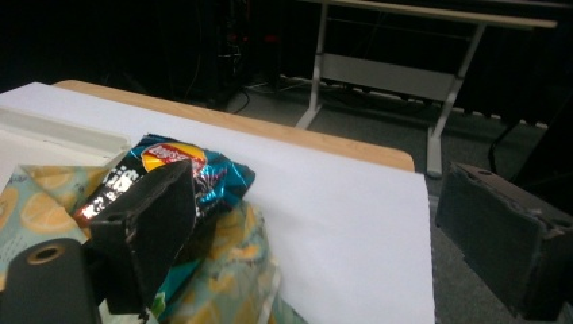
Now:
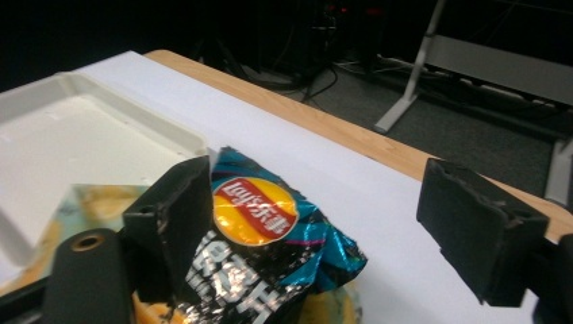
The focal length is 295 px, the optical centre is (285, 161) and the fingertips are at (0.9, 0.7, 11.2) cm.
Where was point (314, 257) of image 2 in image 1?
[220, 182]
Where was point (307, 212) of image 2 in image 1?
[213, 157]
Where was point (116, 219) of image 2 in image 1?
[64, 187]
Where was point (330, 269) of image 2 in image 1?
[234, 189]
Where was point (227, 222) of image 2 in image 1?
[153, 167]
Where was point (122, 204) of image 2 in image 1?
[65, 177]
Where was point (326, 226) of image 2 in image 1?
[227, 163]
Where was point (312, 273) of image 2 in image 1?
[220, 191]
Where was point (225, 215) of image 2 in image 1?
[152, 165]
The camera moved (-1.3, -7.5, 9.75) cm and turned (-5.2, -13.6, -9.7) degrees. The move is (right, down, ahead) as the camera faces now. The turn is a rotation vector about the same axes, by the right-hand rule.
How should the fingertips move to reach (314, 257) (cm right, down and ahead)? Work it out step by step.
Match in image 1: (220, 182)
Lens distortion: small
Without the rotation = (220, 182) rotated by (5.2, 13.6, 9.7) degrees = (291, 150)
Shift in y = 150 − 257 = -107 px
Pixels from centre = 150 − 161 = -11 px
Depth = (focal length × move down − pixels from centre × move ahead) ÷ shift = (295 × (-7.5) − (-11) × 9.75) ÷ (-107) = (-2212.5 − (-107.25)) ÷ (-107) = -2105.25 ÷ (-107) = 19.7 cm
Right of the camera = (x − centre x) × depth ÷ focal length = (314 − 285) × 19.7 ÷ 295 = 1.9 cm
Down from the camera = (y − centre y) × depth ÷ focal length = (257 − 161) × 19.7 ÷ 295 = 6.4 cm
From the fingertips = (right, down, depth) − fingertips = (1.9, 6.4, 19.7) − (0.9, 0.7, 11.2) = (1.0, 5.7, 8.5) cm
Would closing now pinch that exact spot? no
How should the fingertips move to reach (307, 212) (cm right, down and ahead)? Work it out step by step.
Match in image 1: (213, 157)
Lens distortion: small
Without the rotation = (213, 157) rotated by (5.2, 13.6, 9.7) degrees = (288, 125)
Shift in y = 125 − 212 = -87 px
Pixels from centre = 125 − 161 = -36 px
Depth = (focal length × move down − pixels from centre × move ahead) ÷ shift = (295 × (-7.5) − (-36) × 9.75) ÷ (-87) = (-2212.5 − (-351)) ÷ (-87) = -1861.5 ÷ (-87) = 21.4 cm
Right of the camera = (x − centre x) × depth ÷ focal length = (307 − 285) × 21.4 ÷ 295 = 1.6 cm
Down from the camera = (y − centre y) × depth ÷ focal length = (212 − 161) × 21.4 ÷ 295 = 3.7 cm
From the fingertips = (right, down, depth) − fingertips = (1.6, 3.7, 21.4) − (0.9, 0.7, 11.2) = (0.7, 3.0, 10.2) cm
Would closing now pinch that exact spot? no
